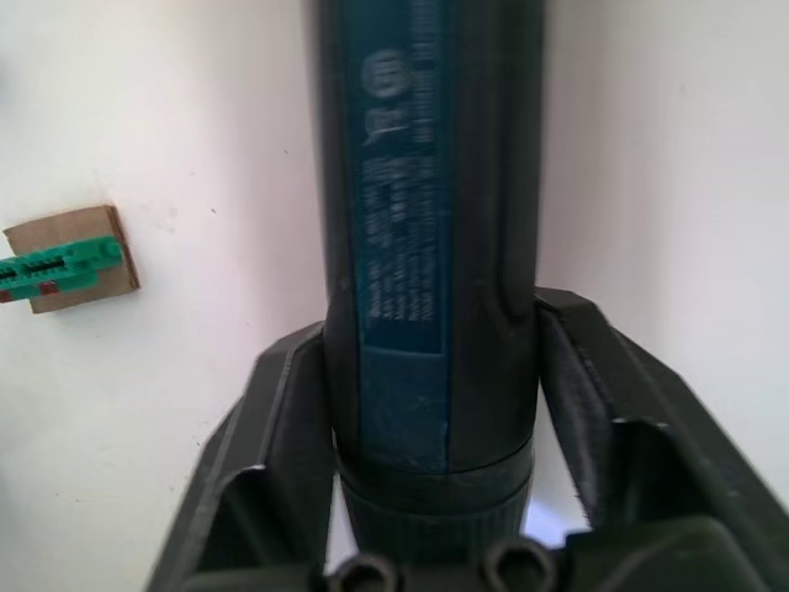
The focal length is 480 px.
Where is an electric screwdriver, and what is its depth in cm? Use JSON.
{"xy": [432, 83], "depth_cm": 6.1}
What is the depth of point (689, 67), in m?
0.08
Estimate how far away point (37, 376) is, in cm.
15.2
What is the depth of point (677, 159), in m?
0.09
